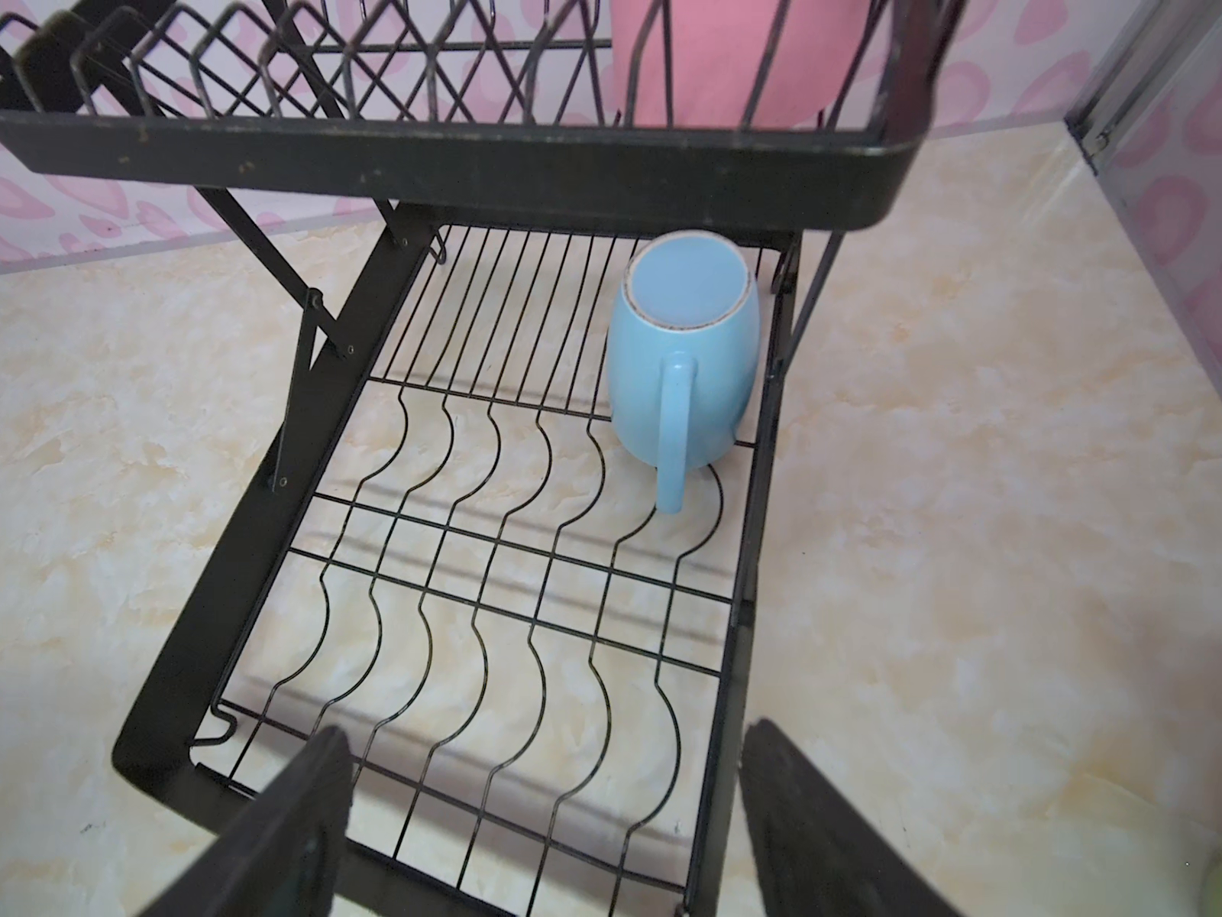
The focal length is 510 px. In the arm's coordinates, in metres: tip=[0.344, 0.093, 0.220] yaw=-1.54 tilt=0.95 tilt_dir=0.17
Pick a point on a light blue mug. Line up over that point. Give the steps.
Light blue mug: at (683, 322)
Where the gripper would land: (612, 748)
Error right in the image: about 0.048 m
Error up in the image: about 0.156 m
Image right, in the arm's axes = (cos(yaw), sin(yaw)) = (cos(-1.54), sin(-1.54)) = (0.031, -1.000)
Image up, in the arm's axes = (-sin(yaw), cos(yaw)) = (1.000, 0.031)
Move = error right * image right + error up * image up = 0.048 * (0.031, -1.000) + 0.156 * (1.000, 0.031) = (0.157, -0.043) m
Goal = tip + move = (0.344, 0.093) + (0.157, -0.043) = (0.501, 0.050) m
Distance to move = sqrt(0.157^2 + (-0.043)^2) = 0.163 m
Lined up to begin with (within 0.02 m)? 0.163 >= 0.02, so no
